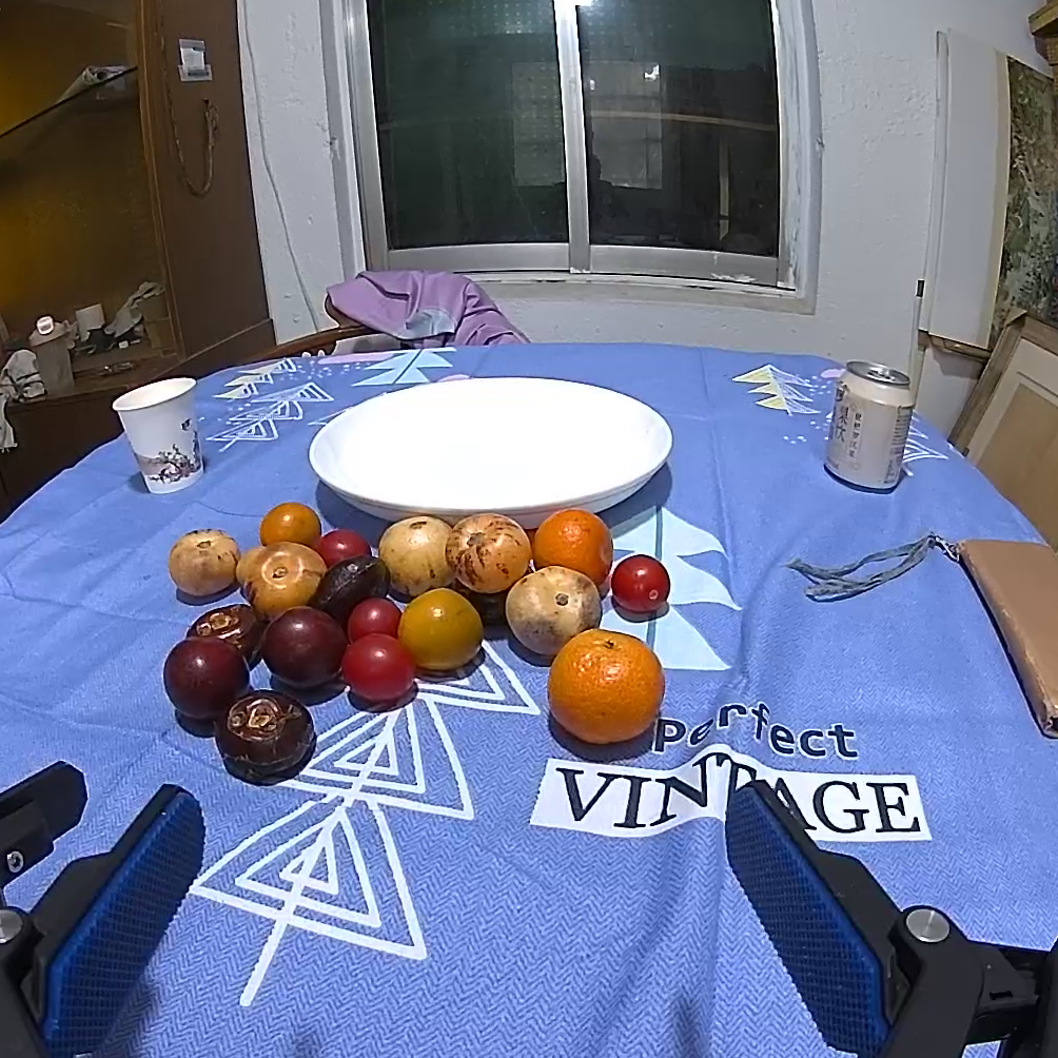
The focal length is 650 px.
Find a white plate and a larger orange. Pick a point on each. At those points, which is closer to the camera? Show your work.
White plate: pixel (524, 450), depth ≈ 48.9 cm
Larger orange: pixel (606, 679), depth ≈ 24.1 cm
Compare the depths: 24.1 < 48.9
Closer to the camera: larger orange
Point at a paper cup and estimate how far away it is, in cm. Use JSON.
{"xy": [155, 412], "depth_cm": 45.9}
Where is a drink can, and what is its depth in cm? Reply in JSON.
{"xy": [875, 398], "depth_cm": 39.0}
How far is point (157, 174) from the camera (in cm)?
100.2
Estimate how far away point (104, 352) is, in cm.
139.8
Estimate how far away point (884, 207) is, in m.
1.08
